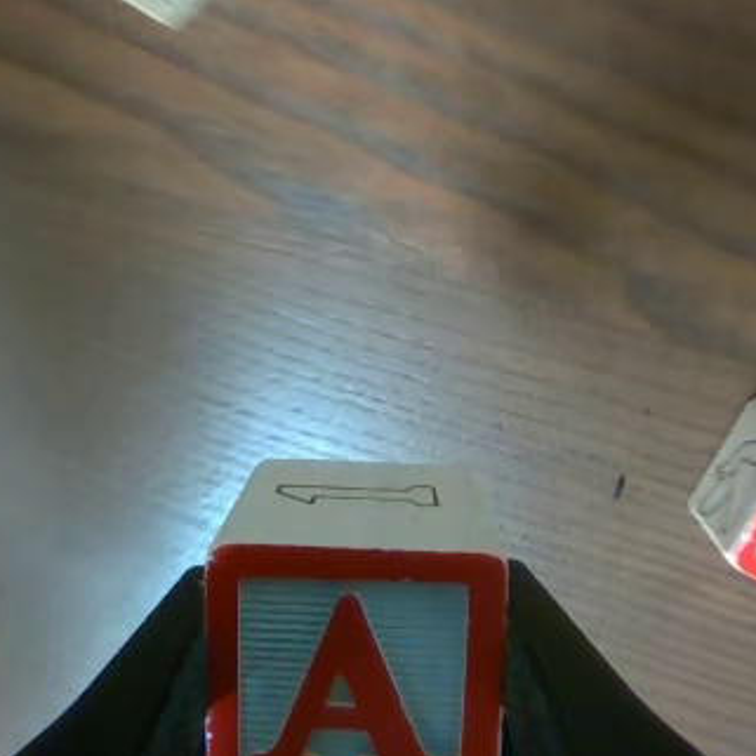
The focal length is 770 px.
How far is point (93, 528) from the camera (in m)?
0.201
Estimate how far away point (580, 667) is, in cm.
6.6
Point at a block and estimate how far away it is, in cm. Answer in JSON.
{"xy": [356, 566], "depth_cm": 7.4}
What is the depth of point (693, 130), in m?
0.162
